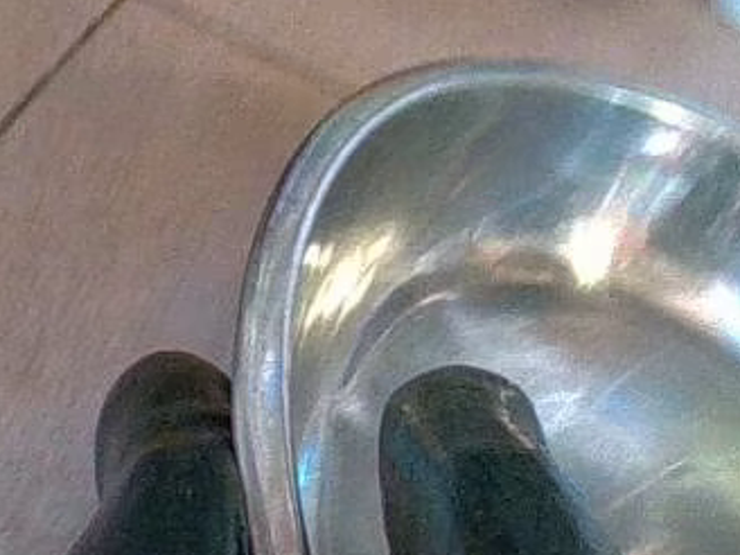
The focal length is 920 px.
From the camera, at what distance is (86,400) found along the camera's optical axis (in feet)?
0.428

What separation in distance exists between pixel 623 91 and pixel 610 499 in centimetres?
7.3

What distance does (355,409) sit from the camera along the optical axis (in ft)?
0.469

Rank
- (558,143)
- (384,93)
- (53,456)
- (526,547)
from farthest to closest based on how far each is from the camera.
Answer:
(558,143), (384,93), (53,456), (526,547)

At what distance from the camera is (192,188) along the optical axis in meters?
0.168

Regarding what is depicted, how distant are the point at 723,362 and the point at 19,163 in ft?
0.470

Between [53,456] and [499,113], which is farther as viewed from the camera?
[499,113]

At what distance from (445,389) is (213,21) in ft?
0.473

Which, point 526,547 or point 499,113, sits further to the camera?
point 499,113

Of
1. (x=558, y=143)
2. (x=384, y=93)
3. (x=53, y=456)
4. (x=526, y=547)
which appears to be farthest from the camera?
(x=558, y=143)

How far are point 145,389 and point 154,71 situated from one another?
107mm

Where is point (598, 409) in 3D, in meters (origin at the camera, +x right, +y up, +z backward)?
(0.043, -0.026, -0.180)

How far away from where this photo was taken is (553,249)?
184 mm

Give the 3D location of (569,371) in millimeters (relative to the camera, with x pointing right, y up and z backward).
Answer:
(38, -18, -180)

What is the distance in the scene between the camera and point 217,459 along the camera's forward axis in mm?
79

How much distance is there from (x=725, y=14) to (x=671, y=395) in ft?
0.706

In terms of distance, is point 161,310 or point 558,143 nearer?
point 161,310

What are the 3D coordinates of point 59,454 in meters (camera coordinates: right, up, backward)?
(-0.043, -0.025, -0.123)

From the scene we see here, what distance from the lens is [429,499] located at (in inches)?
3.03

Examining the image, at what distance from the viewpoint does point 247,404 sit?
0.087m

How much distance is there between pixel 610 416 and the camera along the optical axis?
180 millimetres

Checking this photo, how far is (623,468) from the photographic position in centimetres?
17.5
